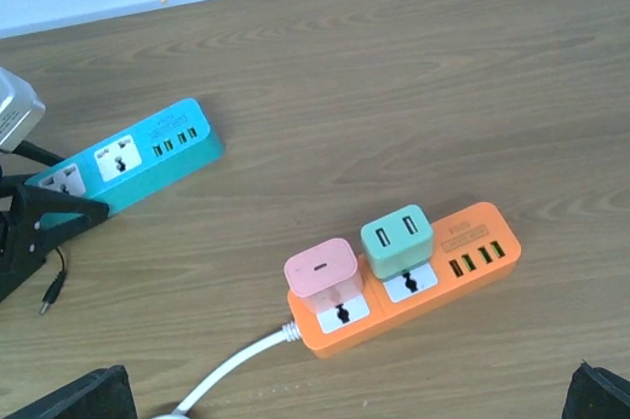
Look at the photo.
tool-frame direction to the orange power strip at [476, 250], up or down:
down
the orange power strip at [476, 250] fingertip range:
0.240 metres
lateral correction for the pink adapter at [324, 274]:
left
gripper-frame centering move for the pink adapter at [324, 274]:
left 0.015 metres, then down 0.075 metres
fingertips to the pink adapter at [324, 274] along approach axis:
0.171 metres
